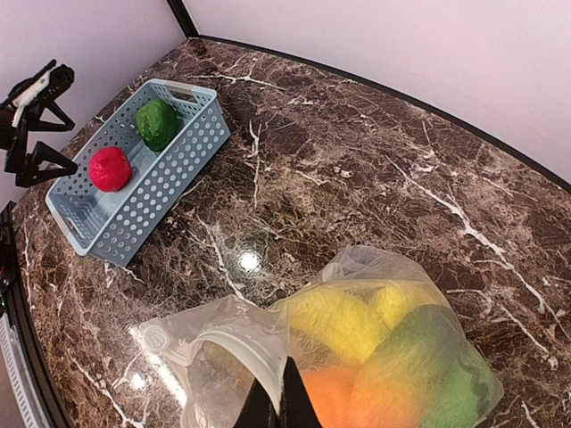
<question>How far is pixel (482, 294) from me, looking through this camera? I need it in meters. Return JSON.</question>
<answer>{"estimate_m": 0.270}</answer>
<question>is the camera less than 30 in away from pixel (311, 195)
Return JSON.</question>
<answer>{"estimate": true}</answer>
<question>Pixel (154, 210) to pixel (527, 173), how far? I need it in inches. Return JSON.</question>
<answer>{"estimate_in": 20.5}</answer>
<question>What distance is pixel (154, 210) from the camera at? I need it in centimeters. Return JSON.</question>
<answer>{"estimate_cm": 40.6}</answer>
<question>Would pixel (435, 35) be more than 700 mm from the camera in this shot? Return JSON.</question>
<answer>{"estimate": false}</answer>
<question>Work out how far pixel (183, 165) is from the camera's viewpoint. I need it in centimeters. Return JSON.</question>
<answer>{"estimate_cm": 41.6}</answer>
